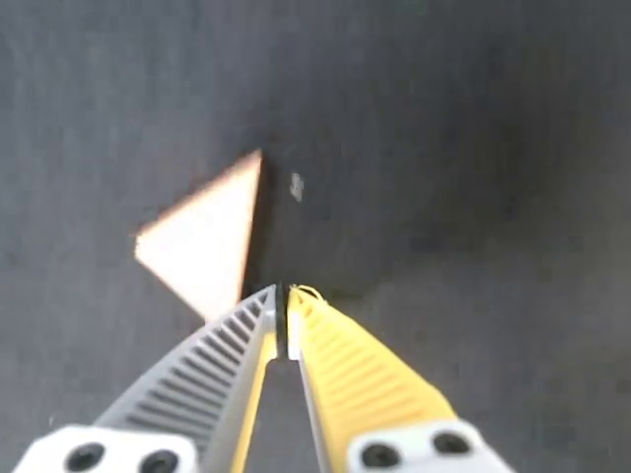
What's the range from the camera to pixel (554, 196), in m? 0.111 metres.
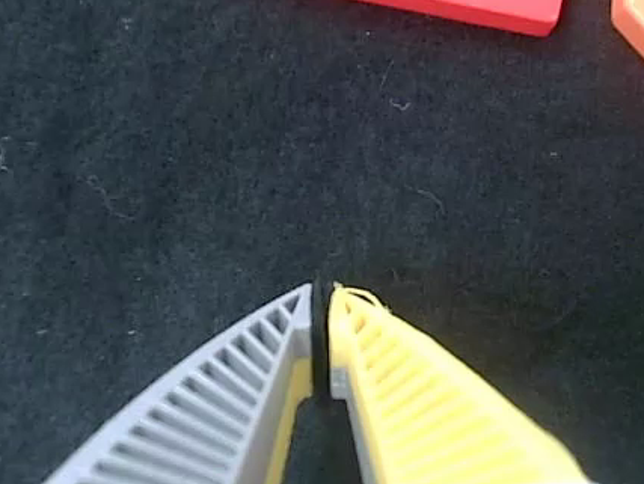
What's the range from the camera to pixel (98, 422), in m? 0.147 metres.
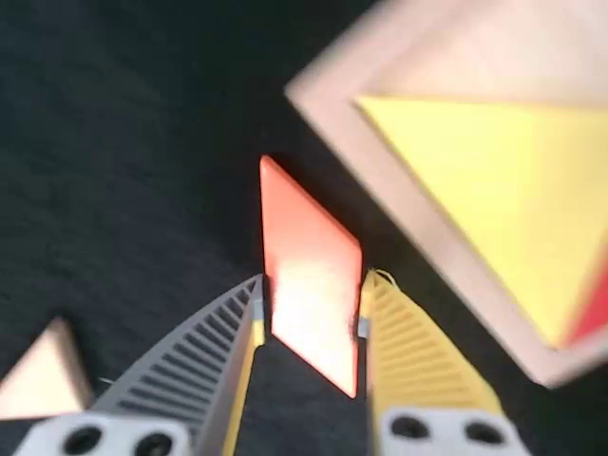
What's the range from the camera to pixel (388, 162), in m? 0.107 metres.
